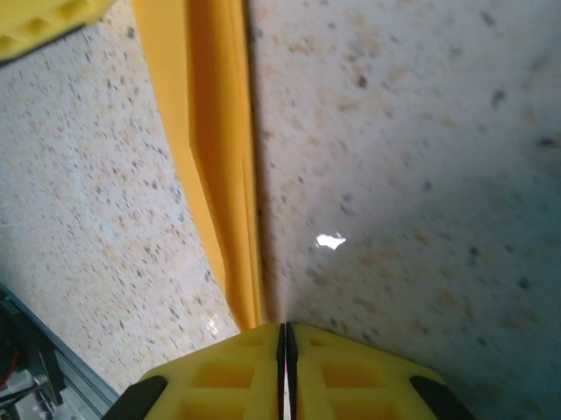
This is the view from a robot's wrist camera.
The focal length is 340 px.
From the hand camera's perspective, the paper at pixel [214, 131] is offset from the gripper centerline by 5.3 centimetres up.
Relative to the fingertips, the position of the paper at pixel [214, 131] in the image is higher.
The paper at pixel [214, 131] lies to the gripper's left.
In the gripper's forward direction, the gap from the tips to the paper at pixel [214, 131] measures 1.7 centimetres.
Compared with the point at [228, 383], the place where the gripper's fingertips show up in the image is higher.
